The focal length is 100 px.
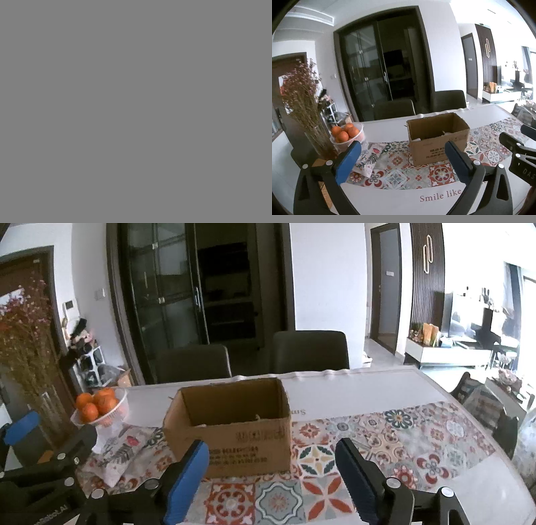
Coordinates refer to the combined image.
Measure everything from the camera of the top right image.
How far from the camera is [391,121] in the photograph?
787 millimetres

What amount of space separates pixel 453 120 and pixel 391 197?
0.435 meters

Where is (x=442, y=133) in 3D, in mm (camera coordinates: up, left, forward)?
(-105, -204, 487)

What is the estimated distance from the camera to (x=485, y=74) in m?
1.979

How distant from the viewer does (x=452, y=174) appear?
12.10 inches

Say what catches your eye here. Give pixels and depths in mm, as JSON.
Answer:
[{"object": "patterned runner", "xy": [402, 175], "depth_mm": 358}, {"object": "box", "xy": [438, 140], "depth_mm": 325}]

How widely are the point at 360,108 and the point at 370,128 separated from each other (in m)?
1.275

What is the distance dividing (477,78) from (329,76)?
3.774 meters

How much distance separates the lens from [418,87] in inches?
69.48

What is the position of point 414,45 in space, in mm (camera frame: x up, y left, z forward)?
(1131, -193, 1449)

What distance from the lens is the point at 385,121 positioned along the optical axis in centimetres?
81.9

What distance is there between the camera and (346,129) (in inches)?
22.20

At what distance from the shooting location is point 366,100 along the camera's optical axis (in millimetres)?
1797

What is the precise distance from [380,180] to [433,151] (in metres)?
0.248

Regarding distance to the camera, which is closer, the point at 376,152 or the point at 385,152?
the point at 376,152

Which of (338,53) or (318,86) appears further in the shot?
(318,86)

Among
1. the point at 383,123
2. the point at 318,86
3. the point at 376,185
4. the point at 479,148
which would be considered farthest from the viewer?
the point at 318,86

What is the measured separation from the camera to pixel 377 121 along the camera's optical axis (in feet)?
2.787
